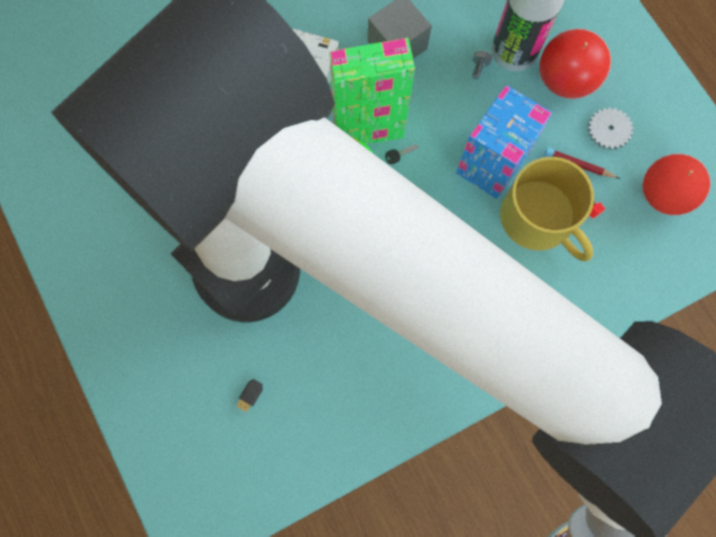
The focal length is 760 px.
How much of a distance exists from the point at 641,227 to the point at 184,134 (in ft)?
2.410

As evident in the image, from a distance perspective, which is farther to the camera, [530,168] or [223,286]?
[530,168]

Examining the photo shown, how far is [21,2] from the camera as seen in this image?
3.338 feet

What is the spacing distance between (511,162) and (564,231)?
0.324ft

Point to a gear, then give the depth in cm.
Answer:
[608,135], 96.7 cm

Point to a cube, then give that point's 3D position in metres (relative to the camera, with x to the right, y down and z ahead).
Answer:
(399, 26), at (0.051, -0.299, 0.948)

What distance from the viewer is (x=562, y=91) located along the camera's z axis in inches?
37.19

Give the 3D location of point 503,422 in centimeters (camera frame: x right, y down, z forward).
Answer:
(32.4, 34.2, 172.0)

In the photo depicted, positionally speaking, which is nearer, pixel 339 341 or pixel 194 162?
pixel 194 162

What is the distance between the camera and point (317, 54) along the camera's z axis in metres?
0.959

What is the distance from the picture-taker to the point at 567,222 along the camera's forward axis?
0.945 meters

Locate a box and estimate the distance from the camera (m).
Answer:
(373,90), 0.827 m

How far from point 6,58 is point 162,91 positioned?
2.560 feet

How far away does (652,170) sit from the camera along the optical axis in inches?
36.00

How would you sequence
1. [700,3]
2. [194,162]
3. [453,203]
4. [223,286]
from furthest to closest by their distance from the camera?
[700,3] > [453,203] > [223,286] > [194,162]

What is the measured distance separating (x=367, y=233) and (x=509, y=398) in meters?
0.144

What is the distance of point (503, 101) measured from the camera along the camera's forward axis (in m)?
0.859

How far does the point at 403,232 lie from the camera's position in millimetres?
403

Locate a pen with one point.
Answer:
(581, 163)

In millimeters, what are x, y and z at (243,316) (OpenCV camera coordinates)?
(-134, 55, 884)

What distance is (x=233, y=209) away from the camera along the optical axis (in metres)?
0.389
